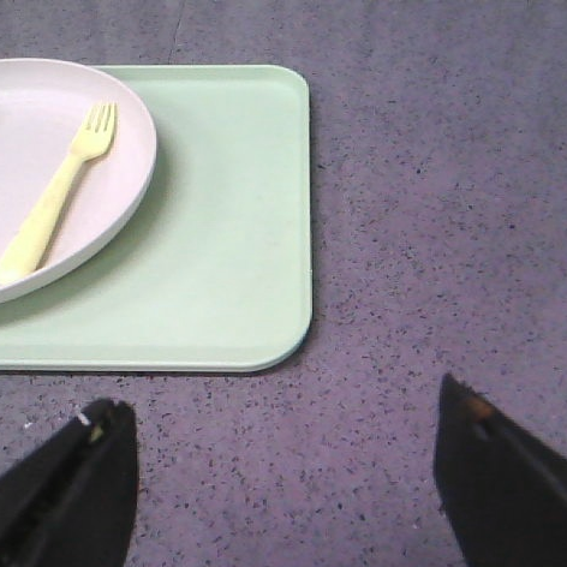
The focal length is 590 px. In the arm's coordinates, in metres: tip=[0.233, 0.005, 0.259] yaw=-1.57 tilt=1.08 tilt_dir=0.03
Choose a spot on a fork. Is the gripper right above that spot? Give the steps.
Fork: pixel (24, 252)
Going straight down, the gripper lands: below the image
Error right in the image: about -0.152 m
Error up in the image: about 0.179 m
Image right, in the arm's axes = (cos(yaw), sin(yaw)) = (cos(-1.57), sin(-1.57)) = (0.001, -1.000)
Image up, in the arm's axes = (-sin(yaw), cos(yaw)) = (1.000, 0.001)
Move = error right * image right + error up * image up = -0.152 * (0.001, -1.000) + 0.179 * (1.000, 0.001) = (0.179, 0.152) m
New position = tip + move = (0.233, 0.005) + (0.179, 0.152) = (0.412, 0.157) m
Length of the move = sqrt(0.179^2 + 0.152^2) = 0.235 m
Lined up (within 0.02 m)? 0.235 >= 0.02, so no
